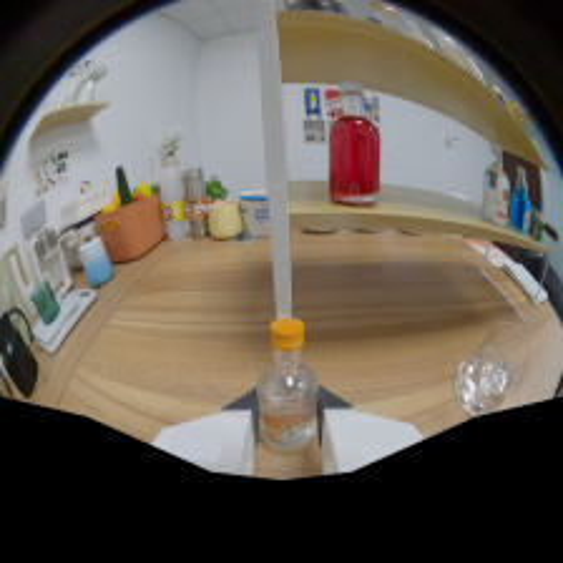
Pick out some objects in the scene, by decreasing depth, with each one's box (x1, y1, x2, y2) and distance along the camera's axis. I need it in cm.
- cream yellow mug: [209, 201, 244, 239]; 52.5 cm
- white plastic container: [161, 166, 189, 239]; 50.0 cm
- white plastic container: [239, 191, 271, 239]; 49.6 cm
- orange storage basket: [93, 194, 166, 264]; 45.1 cm
- red liquid bottle: [329, 83, 380, 206]; 11.5 cm

